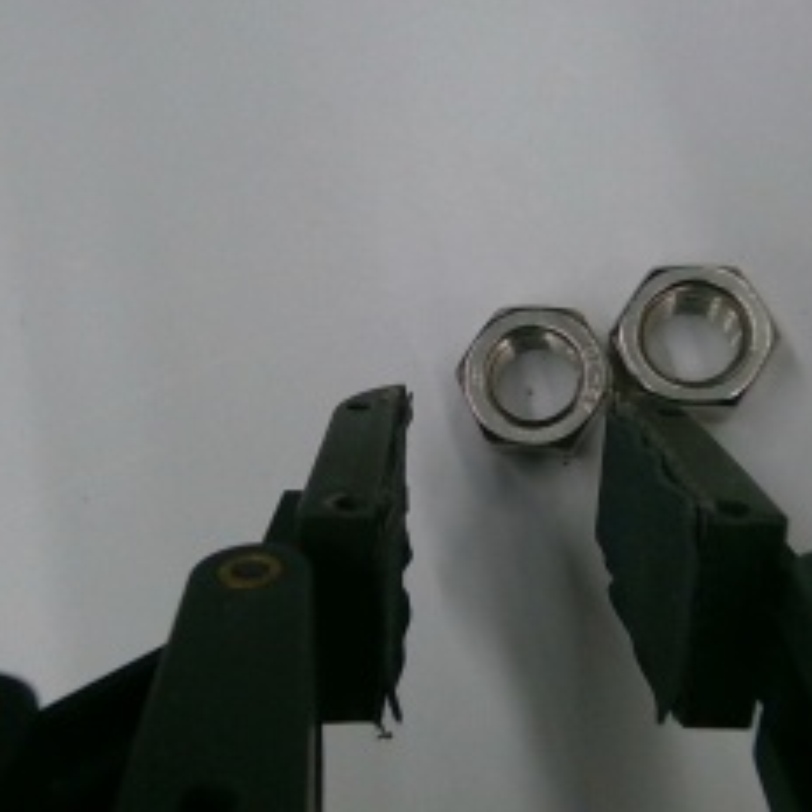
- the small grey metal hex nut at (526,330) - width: 2.3cm
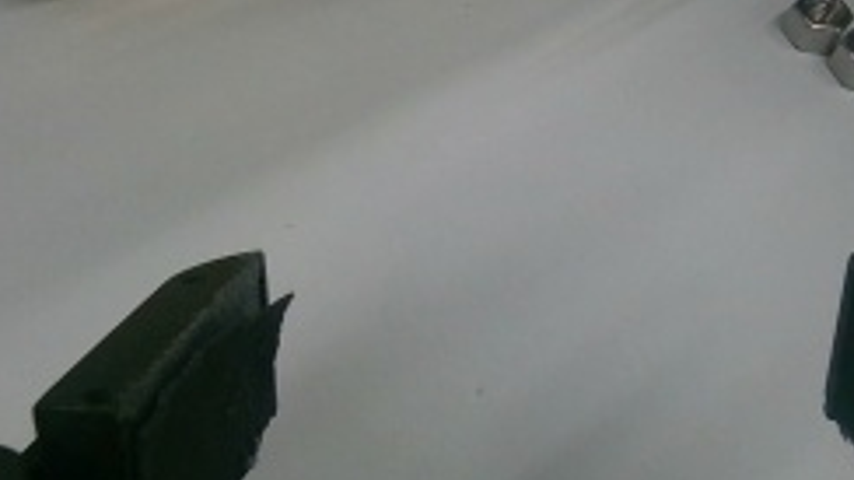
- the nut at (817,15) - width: 2.4cm
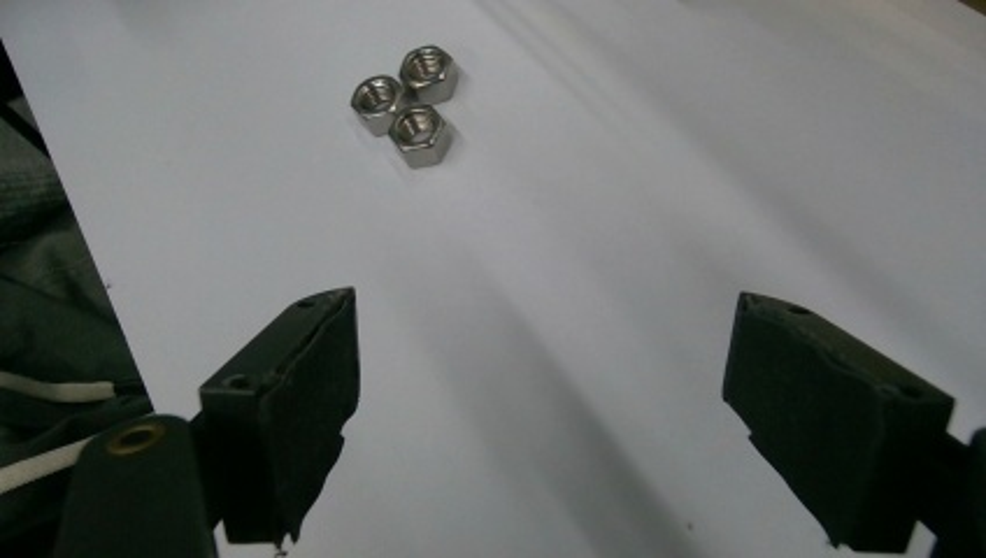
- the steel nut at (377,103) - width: 2.4cm
